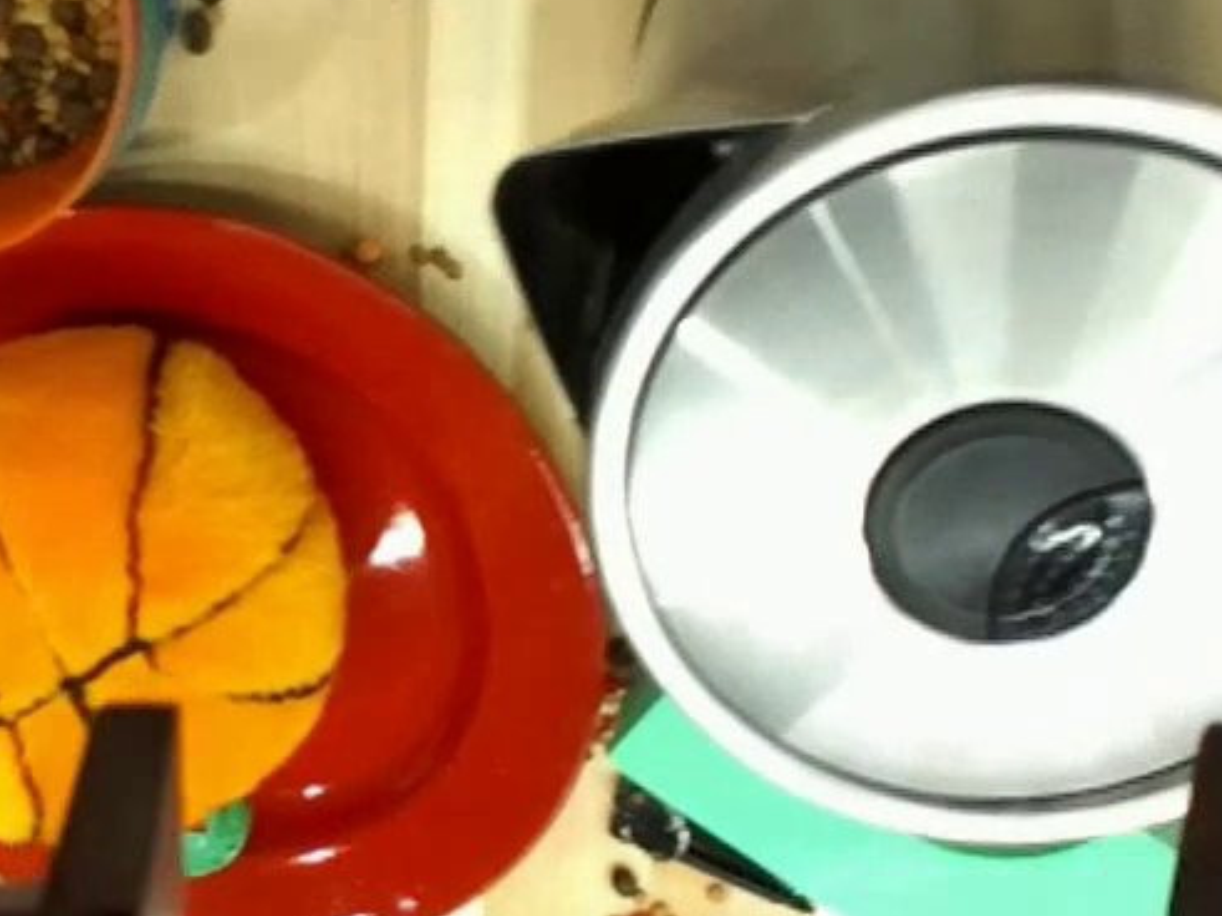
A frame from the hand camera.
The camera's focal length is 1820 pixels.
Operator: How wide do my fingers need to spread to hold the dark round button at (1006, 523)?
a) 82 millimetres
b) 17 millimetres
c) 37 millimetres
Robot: c
